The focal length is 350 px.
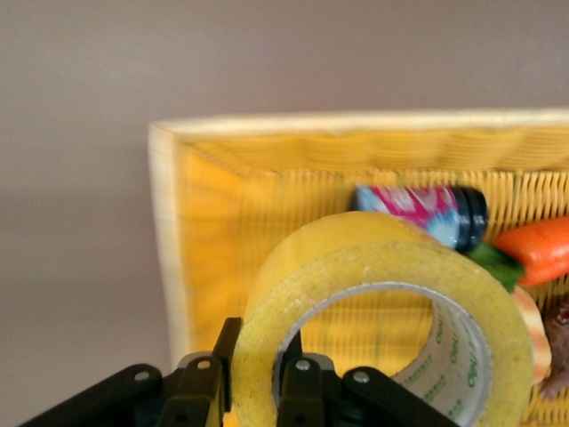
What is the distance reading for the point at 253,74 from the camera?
24.2 centimetres

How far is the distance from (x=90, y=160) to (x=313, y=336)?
22.1cm

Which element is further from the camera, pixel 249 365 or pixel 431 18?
pixel 431 18

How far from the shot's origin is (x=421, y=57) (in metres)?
0.238

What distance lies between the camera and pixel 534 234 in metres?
0.222

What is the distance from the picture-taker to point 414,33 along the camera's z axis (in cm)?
23.4

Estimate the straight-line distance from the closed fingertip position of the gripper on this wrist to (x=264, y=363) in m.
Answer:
0.037

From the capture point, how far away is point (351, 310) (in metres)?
0.274

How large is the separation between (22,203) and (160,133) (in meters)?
0.166

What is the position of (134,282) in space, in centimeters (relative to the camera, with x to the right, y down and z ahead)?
(-12.3, 5.5, 27.8)

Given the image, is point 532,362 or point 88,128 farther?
point 88,128

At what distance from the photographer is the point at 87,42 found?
0.786ft

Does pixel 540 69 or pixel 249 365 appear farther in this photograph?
pixel 540 69

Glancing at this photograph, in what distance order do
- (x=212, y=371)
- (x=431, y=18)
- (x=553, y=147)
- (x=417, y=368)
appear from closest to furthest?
(x=212, y=371) → (x=417, y=368) → (x=553, y=147) → (x=431, y=18)

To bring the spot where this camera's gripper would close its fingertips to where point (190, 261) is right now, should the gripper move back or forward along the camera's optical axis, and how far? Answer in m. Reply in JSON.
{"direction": "forward", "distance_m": 0.045}

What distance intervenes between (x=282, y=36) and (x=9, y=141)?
0.217 metres

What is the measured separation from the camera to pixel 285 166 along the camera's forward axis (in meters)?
0.236

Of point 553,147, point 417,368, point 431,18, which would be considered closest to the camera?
point 417,368

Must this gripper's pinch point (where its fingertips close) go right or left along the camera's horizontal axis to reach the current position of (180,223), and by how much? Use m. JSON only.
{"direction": "left", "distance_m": 0.050}

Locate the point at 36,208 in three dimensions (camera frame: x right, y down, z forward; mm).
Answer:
(-195, -5, 266)

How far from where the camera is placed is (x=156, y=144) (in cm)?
18.3

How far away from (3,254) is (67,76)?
0.500ft

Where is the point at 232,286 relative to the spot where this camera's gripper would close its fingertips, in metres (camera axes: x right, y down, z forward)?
(-0.031, -0.004, 0.103)

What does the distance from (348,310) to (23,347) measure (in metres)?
0.279

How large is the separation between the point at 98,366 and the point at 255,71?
27.7 centimetres

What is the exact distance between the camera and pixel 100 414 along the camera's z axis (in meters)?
0.094

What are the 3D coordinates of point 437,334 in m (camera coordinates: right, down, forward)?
(0.076, 0.060, 0.173)
